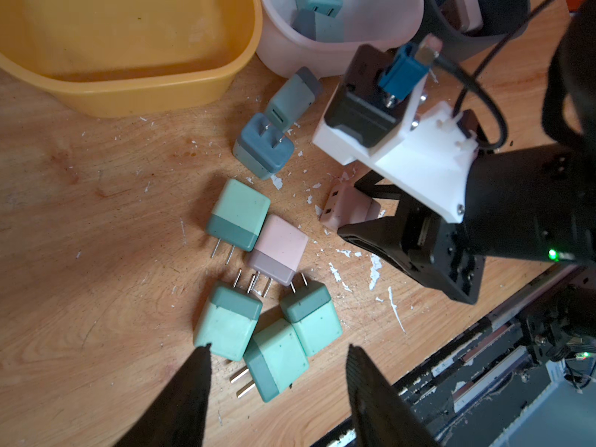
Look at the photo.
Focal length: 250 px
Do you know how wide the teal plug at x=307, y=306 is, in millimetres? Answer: 40 millimetres
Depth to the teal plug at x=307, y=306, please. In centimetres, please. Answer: 21.1 centimetres
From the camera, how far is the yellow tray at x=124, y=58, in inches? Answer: 8.0 inches
